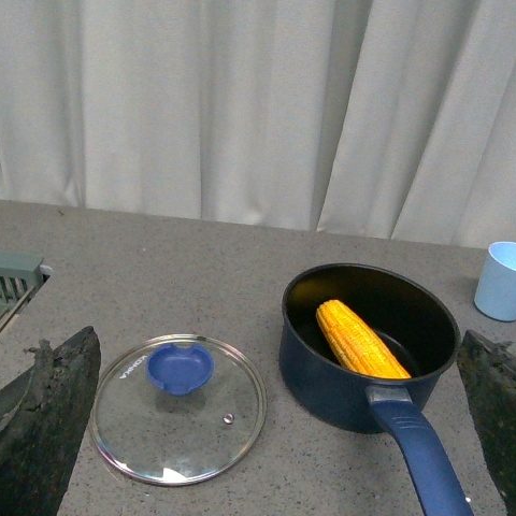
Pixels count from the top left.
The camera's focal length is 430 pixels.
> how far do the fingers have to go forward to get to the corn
235 mm
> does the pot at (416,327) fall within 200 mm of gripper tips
no
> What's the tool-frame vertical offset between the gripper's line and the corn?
down 209 mm
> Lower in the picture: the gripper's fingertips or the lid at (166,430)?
the lid at (166,430)
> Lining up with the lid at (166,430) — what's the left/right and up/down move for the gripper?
left 74 mm and down 262 mm
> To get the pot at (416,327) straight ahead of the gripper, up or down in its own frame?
down
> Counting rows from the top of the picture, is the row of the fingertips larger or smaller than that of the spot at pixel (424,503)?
smaller
